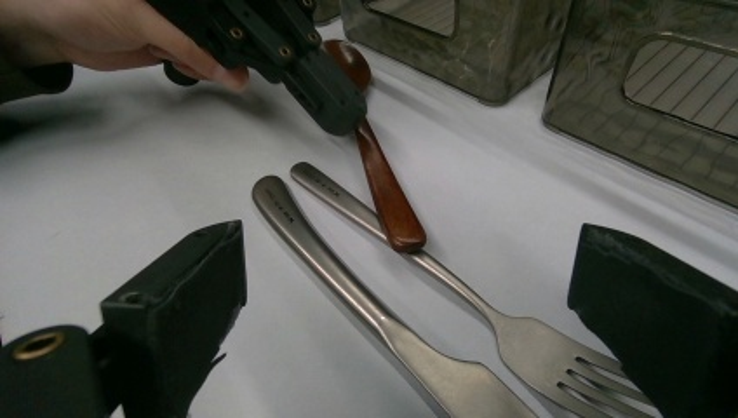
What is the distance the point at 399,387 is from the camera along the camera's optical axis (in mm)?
131

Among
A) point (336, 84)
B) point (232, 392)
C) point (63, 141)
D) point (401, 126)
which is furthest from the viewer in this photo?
point (63, 141)

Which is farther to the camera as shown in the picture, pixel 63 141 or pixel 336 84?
pixel 63 141

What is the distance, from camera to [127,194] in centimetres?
21.5

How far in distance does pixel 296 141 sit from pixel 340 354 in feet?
0.422

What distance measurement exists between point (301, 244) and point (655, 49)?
0.777ft

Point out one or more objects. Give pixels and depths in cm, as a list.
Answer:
- steel knife (348,288): 15.7 cm
- steel fork (524,337): 13.6 cm
- brown wooden spoon (389,185): 17.6 cm

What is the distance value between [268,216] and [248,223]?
1.2 centimetres

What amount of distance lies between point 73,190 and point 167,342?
0.720ft

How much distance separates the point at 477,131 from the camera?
0.685 ft

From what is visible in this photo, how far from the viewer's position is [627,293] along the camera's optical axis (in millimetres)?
74

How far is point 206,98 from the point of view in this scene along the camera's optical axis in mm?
267

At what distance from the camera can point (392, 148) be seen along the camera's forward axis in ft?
0.686

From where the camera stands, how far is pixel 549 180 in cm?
18.1

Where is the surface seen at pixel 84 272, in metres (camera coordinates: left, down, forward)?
(0.138, 0.031, 0.183)

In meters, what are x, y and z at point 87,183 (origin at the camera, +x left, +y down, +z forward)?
(0.169, -0.015, 0.226)

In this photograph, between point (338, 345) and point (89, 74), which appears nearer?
point (338, 345)

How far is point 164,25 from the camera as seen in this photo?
0.190m
